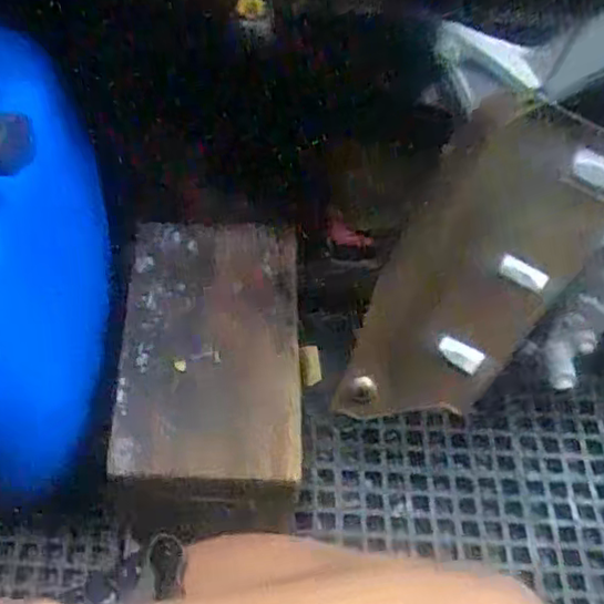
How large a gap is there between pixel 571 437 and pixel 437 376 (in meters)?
0.26

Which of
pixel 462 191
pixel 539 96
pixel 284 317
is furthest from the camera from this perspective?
pixel 284 317

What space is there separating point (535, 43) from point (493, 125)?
0.223 ft

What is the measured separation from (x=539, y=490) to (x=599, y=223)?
35.0cm

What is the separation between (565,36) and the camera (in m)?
0.56

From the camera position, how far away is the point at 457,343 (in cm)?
62.5

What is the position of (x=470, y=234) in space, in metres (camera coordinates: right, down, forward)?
(0.134, -0.053, 0.608)

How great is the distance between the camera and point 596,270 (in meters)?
0.69

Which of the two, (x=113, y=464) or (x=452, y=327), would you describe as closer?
(x=113, y=464)

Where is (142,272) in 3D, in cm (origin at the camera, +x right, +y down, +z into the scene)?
(-15.5, -2.8, 66.7)

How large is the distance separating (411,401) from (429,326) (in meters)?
0.08

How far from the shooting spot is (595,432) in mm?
831

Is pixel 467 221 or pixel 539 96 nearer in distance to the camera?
pixel 539 96

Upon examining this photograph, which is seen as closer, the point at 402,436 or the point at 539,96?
the point at 539,96

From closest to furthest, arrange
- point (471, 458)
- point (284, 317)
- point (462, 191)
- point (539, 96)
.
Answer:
1. point (539, 96)
2. point (462, 191)
3. point (284, 317)
4. point (471, 458)

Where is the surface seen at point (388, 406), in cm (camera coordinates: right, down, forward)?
(7.9, 10.0, 67.8)

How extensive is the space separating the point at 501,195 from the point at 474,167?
0.098ft

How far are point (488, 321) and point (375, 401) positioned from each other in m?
0.13

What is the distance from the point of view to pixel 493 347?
0.63 meters

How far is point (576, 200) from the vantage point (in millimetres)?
560

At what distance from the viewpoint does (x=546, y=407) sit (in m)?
0.84

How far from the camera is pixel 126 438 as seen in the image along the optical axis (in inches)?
22.44

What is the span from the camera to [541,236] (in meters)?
0.58
